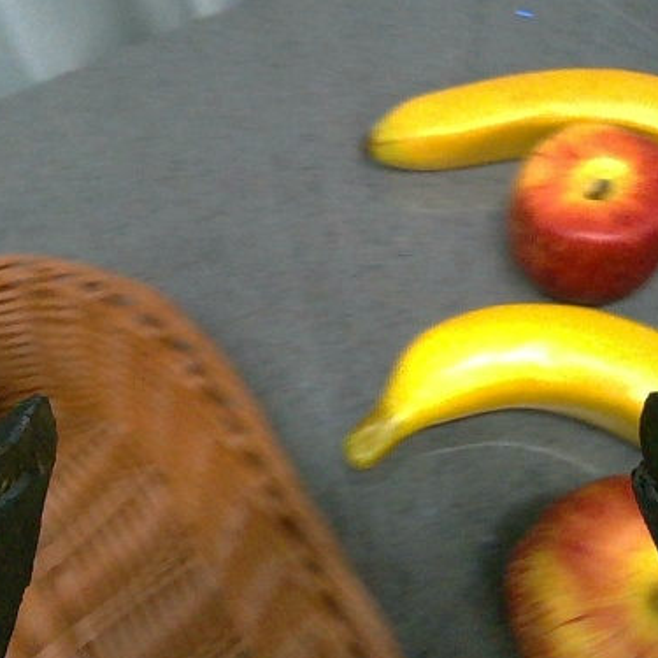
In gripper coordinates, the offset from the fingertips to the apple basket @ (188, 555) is 3.8 cm left, 14.7 cm down and 8.6 cm forward.
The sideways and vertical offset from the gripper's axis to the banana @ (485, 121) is 9.6 cm right and 4.3 cm down.
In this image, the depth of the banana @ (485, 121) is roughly 34.1 cm.
